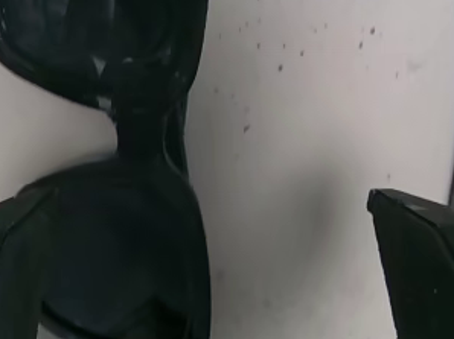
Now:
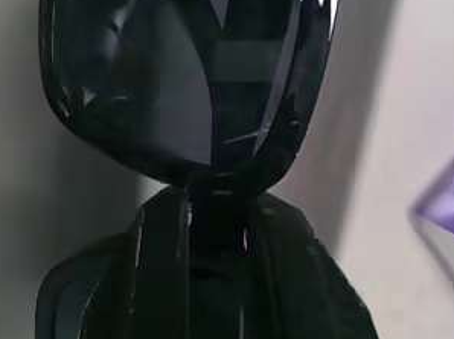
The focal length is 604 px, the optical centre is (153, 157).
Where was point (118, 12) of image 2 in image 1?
moved
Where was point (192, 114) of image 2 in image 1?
moved
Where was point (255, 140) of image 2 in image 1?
moved
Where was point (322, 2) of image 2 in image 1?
moved
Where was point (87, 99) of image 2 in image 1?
moved
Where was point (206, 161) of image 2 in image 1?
moved
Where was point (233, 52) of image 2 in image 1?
moved
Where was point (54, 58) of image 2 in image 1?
moved
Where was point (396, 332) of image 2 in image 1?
out of view
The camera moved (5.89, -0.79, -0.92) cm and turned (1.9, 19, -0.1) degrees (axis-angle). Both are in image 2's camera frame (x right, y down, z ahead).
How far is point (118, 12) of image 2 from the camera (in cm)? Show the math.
Match in image 1: it moved, so can't triangulate
Depth ≈ 10.9 cm
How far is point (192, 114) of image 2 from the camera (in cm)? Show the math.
Match in image 1: it moved, so can't triangulate
Depth ≈ 11.5 cm
